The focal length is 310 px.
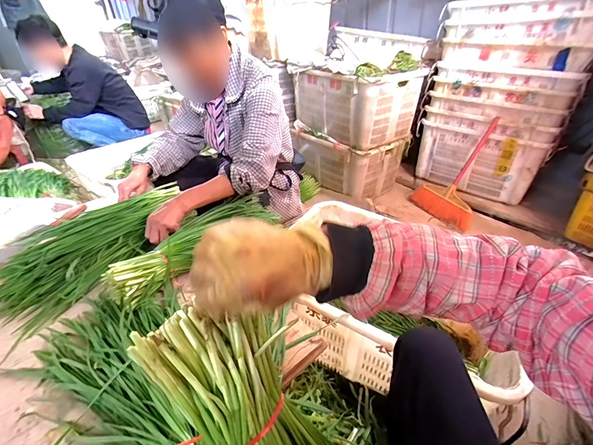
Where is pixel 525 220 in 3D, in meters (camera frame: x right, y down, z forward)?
(1.157, -0.009, 1.553)

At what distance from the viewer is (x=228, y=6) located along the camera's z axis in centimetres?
149.7

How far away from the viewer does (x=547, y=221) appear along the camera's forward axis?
4.873 feet

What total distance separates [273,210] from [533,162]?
4.068 feet

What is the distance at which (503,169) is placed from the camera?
1.508 meters

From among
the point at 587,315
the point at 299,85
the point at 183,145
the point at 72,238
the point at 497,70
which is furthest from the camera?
the point at 299,85

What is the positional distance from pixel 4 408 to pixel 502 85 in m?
1.926

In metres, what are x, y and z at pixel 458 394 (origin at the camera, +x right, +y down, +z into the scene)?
(0.251, 0.268, 0.476)

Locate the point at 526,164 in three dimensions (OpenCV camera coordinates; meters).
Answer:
(1.080, -0.272, 1.442)

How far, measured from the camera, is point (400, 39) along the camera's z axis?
1697 mm

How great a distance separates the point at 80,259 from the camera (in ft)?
2.362

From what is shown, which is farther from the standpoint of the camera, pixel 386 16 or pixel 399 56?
pixel 386 16

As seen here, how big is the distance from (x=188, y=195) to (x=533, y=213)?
163.1 centimetres

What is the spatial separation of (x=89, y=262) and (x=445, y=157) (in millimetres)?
1674

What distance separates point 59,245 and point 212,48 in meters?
0.630

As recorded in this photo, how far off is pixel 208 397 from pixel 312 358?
0.362m

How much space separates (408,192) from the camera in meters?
1.787

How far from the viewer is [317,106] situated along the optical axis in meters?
1.618

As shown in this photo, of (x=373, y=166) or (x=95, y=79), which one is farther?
(x=95, y=79)

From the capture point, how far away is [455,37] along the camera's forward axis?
150.1 centimetres

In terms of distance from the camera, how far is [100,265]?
29.20 inches

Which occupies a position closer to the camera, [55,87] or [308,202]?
[308,202]

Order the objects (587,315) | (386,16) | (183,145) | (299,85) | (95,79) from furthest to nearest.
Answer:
(386,16) > (95,79) > (299,85) > (183,145) > (587,315)
